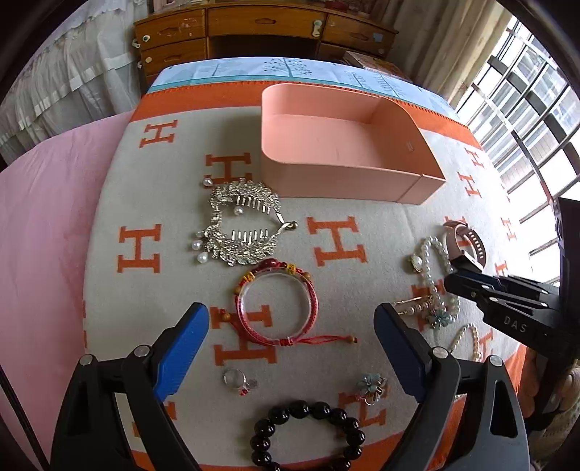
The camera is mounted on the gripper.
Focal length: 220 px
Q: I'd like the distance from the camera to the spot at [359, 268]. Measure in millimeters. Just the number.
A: 182
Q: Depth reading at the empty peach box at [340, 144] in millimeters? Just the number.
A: 231
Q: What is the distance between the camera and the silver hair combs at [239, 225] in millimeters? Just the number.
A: 183
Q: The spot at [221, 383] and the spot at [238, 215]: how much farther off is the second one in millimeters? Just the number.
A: 49
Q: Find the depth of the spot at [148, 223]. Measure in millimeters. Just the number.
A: 173
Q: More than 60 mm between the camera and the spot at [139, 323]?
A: Yes
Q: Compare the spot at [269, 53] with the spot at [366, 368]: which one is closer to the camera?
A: spot at [366, 368]
